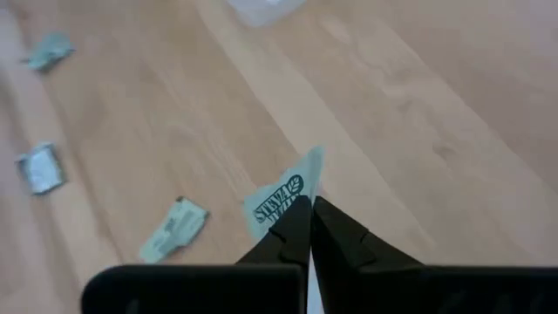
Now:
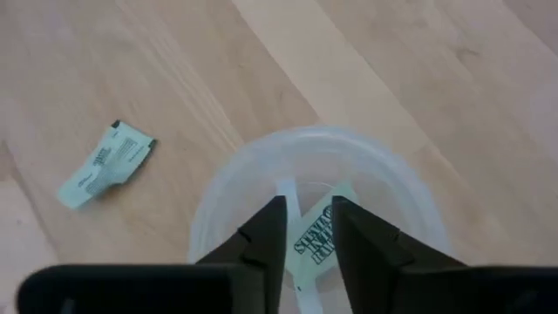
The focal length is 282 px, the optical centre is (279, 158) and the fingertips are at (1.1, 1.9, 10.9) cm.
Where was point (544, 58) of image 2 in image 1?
[506, 157]
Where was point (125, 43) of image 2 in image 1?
[186, 137]
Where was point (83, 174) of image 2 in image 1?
[157, 237]
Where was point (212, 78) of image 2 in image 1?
[249, 164]
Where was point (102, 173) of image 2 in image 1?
[170, 237]
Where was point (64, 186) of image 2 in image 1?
[144, 246]
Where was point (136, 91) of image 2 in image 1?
[194, 174]
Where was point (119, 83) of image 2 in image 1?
[183, 168]
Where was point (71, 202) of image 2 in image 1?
[149, 259]
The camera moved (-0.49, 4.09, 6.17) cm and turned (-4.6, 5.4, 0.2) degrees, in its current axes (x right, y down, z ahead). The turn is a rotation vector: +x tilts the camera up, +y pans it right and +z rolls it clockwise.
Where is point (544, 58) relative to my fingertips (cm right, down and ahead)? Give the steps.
Same point in image 1: (506, 157)
Lens distortion: small
Without the rotation = (506, 157) rotated by (4.6, -5.4, -0.2) degrees = (466, 134)
Shift in x = 466 - 544 = -78 px
Pixels from centre = 466 - 279 = 187 px
Depth = (focal length * move right - pixels from centre * move ahead) / shift = (282 * (-0.49) - 187 * 6.17) / (-78) = (-138.18 - 1153.79) / (-78) = -1291.97 / (-78) = 16.6 cm
Right of the camera = (x - centre x) * depth / focal length = (544 - 279) * 16.6 / 282 = 15.6 cm
Down from the camera = (y - centre y) * depth / focal length = (58 - 158) * 16.6 / 282 = -5.9 cm
From the fingertips = (right, down, depth) - fingertips = (15.6, -5.9, 16.6) - (1.1, 1.9, 10.9) = (14.5, -7.8, 5.7) cm
Is that point where the fingertips would close? no
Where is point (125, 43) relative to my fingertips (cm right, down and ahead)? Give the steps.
Same point in image 1: (186, 137)
Lens distortion: small
Without the rotation = (186, 137) rotated by (4.6, -5.4, -0.2) degrees = (154, 113)
Shift in y = 113 - 43 = 70 px
Pixels from centre = 113 - 158 = -45 px
Depth = (focal length * move down - pixels from centre * move ahead) / shift = (282 * 4.09 - (-45) * 6.17) / 70 = (1153.38 - (-277.65)) / 70 = 1431.03 / 70 = 20.4 cm
Right of the camera: about -11.3 cm
Down from the camera: about -8.4 cm
From the fingertips = (right, down, depth) - fingertips = (-11.3, -8.4, 20.4) - (1.1, 1.9, 10.9) = (-12.4, -10.3, 9.5) cm
Is that point where the fingertips would close? no
